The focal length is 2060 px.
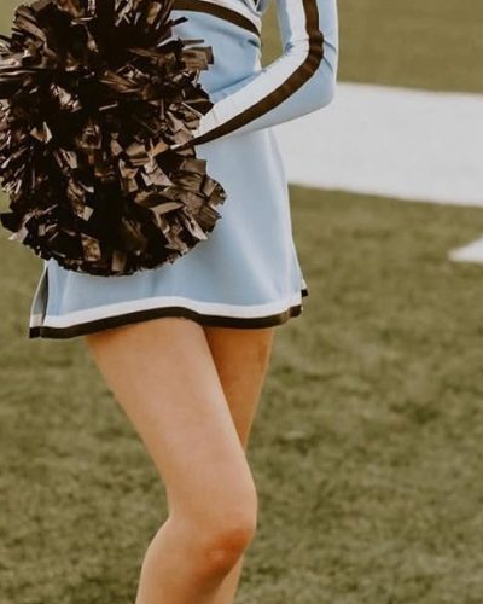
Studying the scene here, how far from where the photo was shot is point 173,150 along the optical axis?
2.42 meters

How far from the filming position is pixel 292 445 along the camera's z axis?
4.34 meters

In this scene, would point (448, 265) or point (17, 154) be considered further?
point (448, 265)

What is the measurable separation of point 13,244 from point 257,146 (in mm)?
3412

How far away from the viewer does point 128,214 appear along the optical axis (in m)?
2.40

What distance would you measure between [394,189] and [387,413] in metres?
2.05

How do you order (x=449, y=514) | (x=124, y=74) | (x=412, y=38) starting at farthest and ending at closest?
(x=412, y=38)
(x=449, y=514)
(x=124, y=74)

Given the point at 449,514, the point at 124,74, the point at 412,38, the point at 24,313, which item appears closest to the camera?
the point at 124,74

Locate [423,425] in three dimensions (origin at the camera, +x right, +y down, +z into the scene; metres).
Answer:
(0.39, 0.26, 4.47)

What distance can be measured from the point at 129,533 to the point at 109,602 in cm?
31

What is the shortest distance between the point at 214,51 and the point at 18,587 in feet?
4.34

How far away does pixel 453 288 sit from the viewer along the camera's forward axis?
5.49 m

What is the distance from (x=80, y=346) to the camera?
484 centimetres

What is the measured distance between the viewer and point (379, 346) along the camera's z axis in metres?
5.01

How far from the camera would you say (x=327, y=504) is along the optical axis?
4.02 metres

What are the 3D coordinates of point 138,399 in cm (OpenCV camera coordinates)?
(-13, 12, 254)

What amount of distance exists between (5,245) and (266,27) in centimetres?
415

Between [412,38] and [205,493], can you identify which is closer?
[205,493]

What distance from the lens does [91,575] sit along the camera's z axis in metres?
3.62

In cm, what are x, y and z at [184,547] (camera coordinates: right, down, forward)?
(-7, 30, 255)

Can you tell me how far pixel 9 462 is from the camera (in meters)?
4.15

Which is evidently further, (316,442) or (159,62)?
(316,442)

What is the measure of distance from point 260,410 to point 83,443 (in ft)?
1.42
